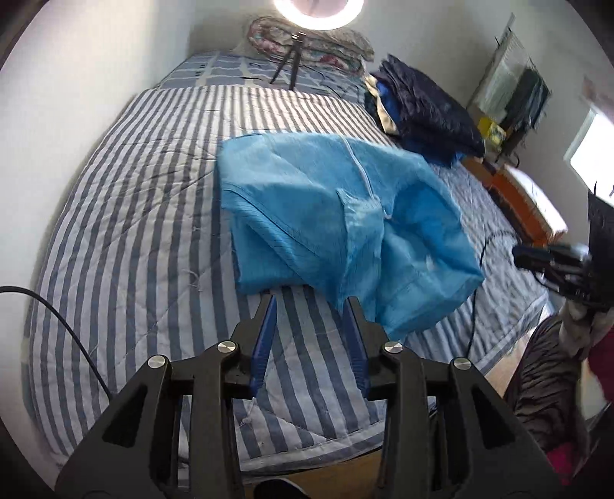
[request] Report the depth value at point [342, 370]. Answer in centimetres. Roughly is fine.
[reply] 19 centimetres
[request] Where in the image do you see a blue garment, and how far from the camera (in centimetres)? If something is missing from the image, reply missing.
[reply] [338, 214], 23 centimetres
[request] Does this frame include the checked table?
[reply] Nope
